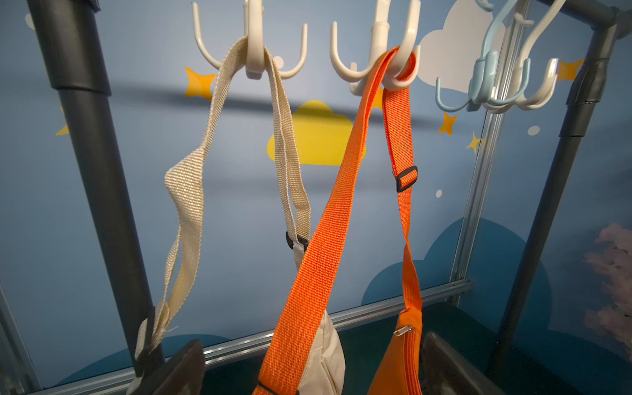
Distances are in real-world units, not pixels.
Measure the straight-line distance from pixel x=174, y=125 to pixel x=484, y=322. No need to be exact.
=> approximately 41 inches
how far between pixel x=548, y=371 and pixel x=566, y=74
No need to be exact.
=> approximately 29 inches
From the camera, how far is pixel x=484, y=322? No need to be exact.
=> approximately 30 inches
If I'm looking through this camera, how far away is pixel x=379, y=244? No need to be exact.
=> approximately 26 inches
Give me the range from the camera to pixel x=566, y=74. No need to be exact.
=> approximately 22 inches
